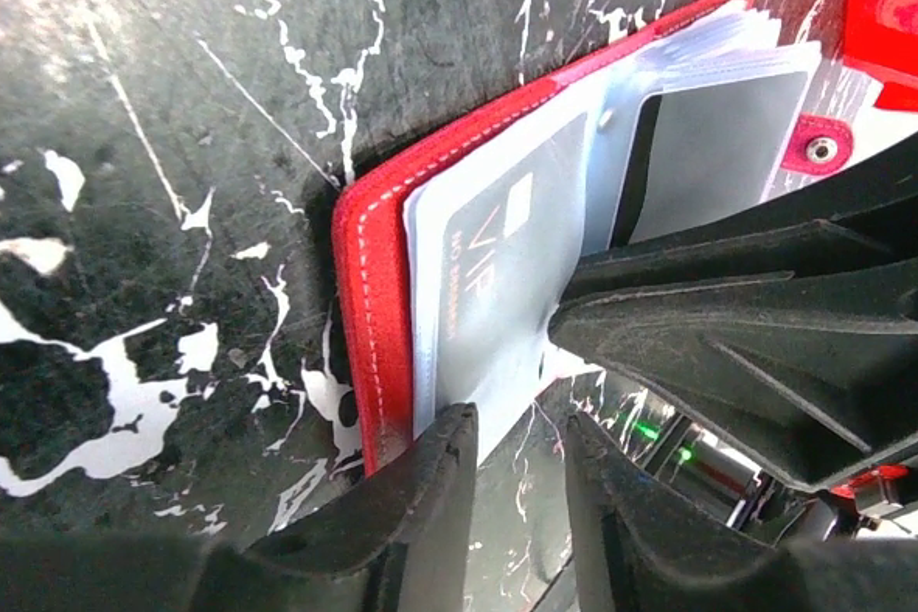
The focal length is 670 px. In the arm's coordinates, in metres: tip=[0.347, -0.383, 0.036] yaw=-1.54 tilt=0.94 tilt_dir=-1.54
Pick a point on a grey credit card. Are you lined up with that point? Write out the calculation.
Grey credit card: at (496, 271)
Where the gripper would land, going straight down: (475, 393)
Error right in the picture ≈ 0.010 m
Error up in the picture ≈ 0.030 m
Picture right, in the arm's axes = (cos(yaw), sin(yaw)) = (cos(-1.54), sin(-1.54)) = (0.031, -1.000)
Picture up, in the arm's axes = (-sin(yaw), cos(yaw)) = (1.000, 0.031)
Move = error right × picture right + error up × picture up = 0.010 × (0.031, -1.000) + 0.030 × (1.000, 0.031) = (0.030, -0.009) m
Goal = tip + move = (0.347, -0.383) + (0.030, -0.009) = (0.377, -0.392) m
Distance to move = √(0.030² + (-0.009)²) = 0.031 m
Lined up (within 0.02 m)? 0.031 ≥ 0.02, so no
